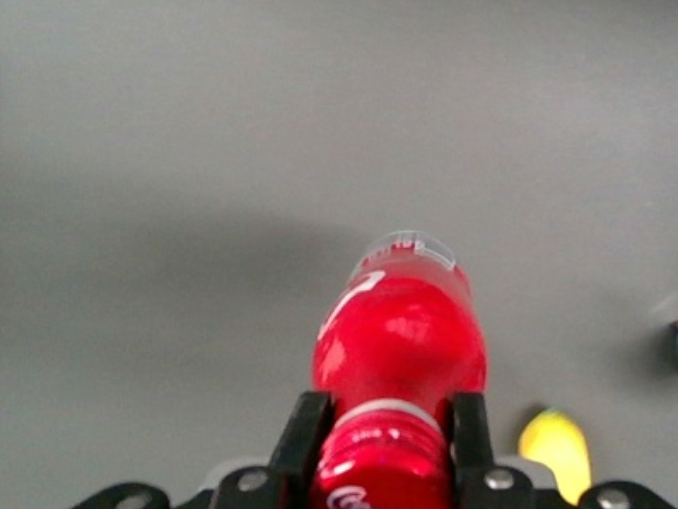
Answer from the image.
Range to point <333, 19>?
45.5 cm

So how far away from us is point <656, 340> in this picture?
48.1 cm

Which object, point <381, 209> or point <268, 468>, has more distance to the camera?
point <381, 209>

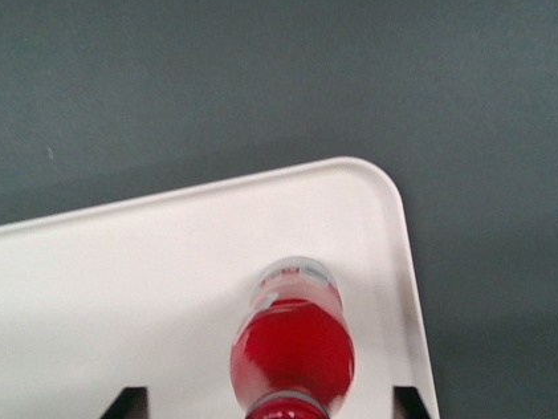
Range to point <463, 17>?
29.6 cm

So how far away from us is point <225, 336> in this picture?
31.2 cm

